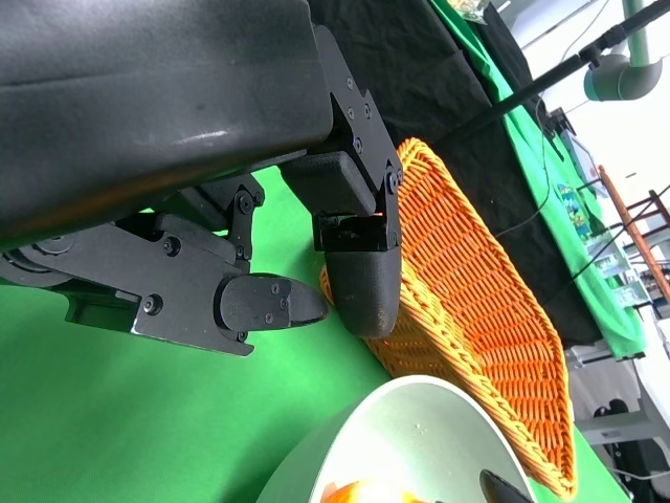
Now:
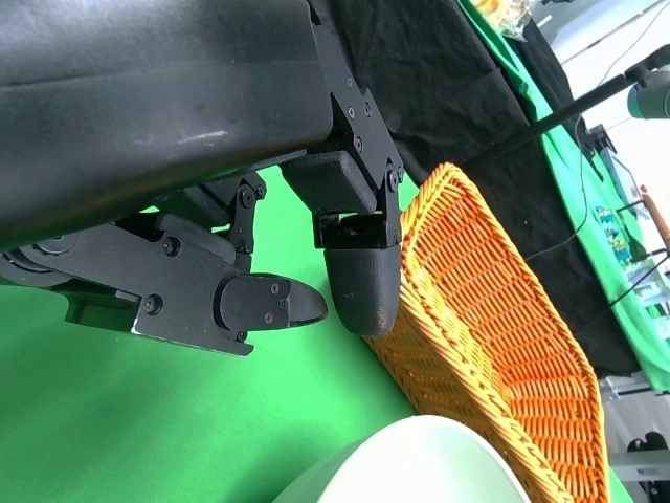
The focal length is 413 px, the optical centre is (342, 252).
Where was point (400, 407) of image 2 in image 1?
[377, 374]
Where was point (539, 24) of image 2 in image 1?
[499, 9]
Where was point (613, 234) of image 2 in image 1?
[574, 210]
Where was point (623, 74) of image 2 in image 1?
[577, 54]
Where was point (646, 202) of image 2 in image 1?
[604, 180]
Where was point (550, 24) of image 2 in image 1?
[509, 9]
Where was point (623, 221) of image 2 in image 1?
[583, 199]
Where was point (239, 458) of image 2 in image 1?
[221, 425]
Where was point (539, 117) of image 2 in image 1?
[501, 98]
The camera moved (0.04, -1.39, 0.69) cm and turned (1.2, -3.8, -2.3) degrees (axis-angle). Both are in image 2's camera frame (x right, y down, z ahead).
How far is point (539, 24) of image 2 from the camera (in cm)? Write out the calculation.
Match in image 1: (499, 9)
Lens distortion: small
Corrected for the turn = (499, 9) rotated by (-1.2, 3.8, 2.3) degrees = (539, 21)
Parallax in y = 21 - 24 = -3 px, too small to triangulate
Depth by eye ≈ 128.8 cm
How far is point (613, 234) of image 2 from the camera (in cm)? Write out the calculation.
Match in image 1: (574, 210)
Lens distortion: small
Corrected for the turn = (574, 210) rotated by (-1.2, 3.8, 2.3) degrees = (612, 227)
Parallax in y = 227 - 234 = -7 px, too small to triangulate
Depth by eye ≈ 88.6 cm
